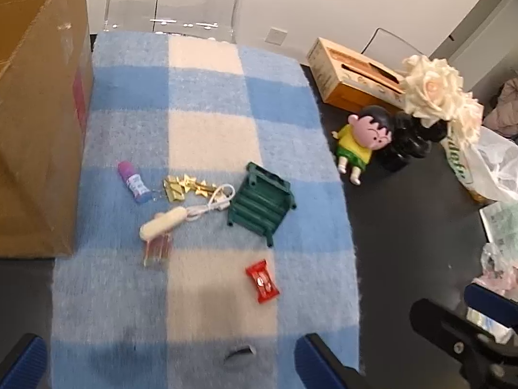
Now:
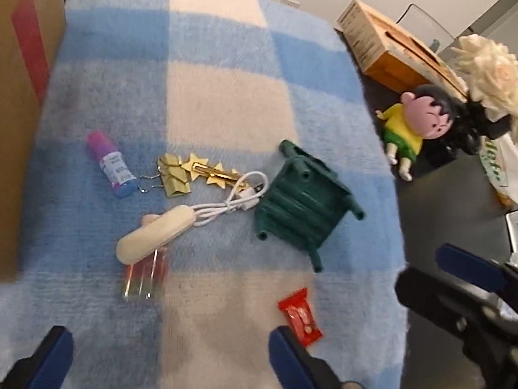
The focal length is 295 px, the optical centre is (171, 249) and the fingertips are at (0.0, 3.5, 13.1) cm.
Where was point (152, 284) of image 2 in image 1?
[161, 257]
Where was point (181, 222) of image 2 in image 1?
[177, 217]
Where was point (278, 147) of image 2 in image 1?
[245, 167]
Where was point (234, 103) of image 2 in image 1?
[215, 137]
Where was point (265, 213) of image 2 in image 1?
[234, 211]
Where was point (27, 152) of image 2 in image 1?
[78, 175]
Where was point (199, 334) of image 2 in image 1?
[192, 288]
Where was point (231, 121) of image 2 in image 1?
[213, 150]
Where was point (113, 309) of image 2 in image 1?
[136, 272]
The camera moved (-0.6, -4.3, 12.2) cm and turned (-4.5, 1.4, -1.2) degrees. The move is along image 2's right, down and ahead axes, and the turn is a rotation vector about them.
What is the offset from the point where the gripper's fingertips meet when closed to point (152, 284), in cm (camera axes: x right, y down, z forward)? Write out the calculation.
Same point in image 1: (161, 257)
Lens distortion: small
Without the rotation = (161, 257) rotated by (4.5, -1.4, 1.2) degrees = (154, 234)
Parallax in y = 234 - 284 = -50 px
Pixels from centre = 234 - 249 = -15 px
Depth = (focal length * move down - pixels from centre * move ahead) / parallax = (295 * (-4.3) - (-15) * 12.2) / (-50) = (-1268.5 - (-183)) / (-50) = -1085.5 / (-50) = 21.7 cm
Right of the camera = (x - centre x) * depth / focal length = (152 - 171) * 21.7 / 295 = -1.4 cm
Down from the camera = (y - centre y) * depth / focal length = (284 - 249) * 21.7 / 295 = 2.6 cm
Offset = (right, down, depth) - fingertips = (-1.4, 2.6, 21.7) - (0.0, 3.5, 13.1) = (-1.4, -0.9, 8.6) cm
Between the fingers? no
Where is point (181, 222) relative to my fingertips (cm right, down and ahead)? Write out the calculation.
Same point in image 1: (177, 217)
Lens distortion: small
Without the rotation = (177, 217) rotated by (4.5, -1.4, 1.2) degrees = (171, 193)
Parallax in y = 193 - 222 = -29 px
Pixels from centre = 193 - 249 = -56 px
Depth = (focal length * move down - pixels from centre * move ahead) / parallax = (295 * (-4.3) - (-56) * 12.2) / (-29) = (-1268.5 - (-683.2)) / (-29) = -585.3 / (-29) = 20.2 cm
Right of the camera = (x - centre x) * depth / focal length = (181 - 171) * 20.2 / 295 = 0.7 cm
Down from the camera = (y - centre y) * depth / focal length = (222 - 249) * 20.2 / 295 = -1.8 cm
Offset = (right, down, depth) - fingertips = (0.7, -1.8, 20.2) - (0.0, 3.5, 13.1) = (0.7, -5.3, 7.1) cm
Between the fingers? no
